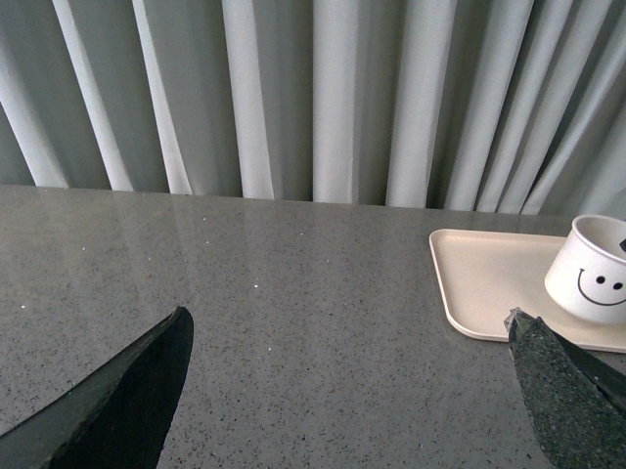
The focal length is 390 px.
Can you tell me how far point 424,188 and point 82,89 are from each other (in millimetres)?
583

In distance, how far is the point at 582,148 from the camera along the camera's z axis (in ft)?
1.972

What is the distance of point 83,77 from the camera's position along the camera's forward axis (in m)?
0.601

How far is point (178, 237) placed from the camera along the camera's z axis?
1.934 ft

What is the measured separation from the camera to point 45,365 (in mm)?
380

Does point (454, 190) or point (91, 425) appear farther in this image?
point (454, 190)

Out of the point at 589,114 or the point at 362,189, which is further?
the point at 362,189

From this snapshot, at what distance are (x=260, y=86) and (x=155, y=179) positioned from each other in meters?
0.294

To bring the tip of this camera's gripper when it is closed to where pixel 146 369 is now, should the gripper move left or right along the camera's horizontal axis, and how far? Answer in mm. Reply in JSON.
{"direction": "left", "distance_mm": 42}

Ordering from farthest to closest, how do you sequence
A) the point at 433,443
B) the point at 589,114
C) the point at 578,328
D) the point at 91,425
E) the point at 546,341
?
the point at 589,114 > the point at 578,328 > the point at 433,443 > the point at 546,341 > the point at 91,425

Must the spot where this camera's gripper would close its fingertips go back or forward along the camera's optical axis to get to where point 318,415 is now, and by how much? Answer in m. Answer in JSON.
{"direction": "forward", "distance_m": 0.235}

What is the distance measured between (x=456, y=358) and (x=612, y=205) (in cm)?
47.6

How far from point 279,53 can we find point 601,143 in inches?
20.43

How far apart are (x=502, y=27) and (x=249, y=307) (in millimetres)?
481

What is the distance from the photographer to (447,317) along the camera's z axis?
434 millimetres

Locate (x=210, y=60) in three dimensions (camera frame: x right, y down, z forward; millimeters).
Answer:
(-160, -285, 612)

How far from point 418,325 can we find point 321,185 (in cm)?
33.6

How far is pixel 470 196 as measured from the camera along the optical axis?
0.665 m

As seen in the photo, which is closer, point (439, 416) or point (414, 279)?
point (439, 416)

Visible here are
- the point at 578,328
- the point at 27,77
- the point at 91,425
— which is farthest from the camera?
the point at 27,77

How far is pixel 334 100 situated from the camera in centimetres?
59.3

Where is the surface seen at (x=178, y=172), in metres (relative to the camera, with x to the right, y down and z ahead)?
(-0.236, -0.121, 0.688)

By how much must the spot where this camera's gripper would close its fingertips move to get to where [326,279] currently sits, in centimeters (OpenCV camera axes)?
(0.9, 2.9, 40.1)

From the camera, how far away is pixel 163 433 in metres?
0.087

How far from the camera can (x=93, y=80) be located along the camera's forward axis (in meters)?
0.601

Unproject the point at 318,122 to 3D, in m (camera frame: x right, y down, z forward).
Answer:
(0.010, -0.190, 0.628)

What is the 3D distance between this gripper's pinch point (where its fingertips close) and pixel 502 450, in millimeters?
295
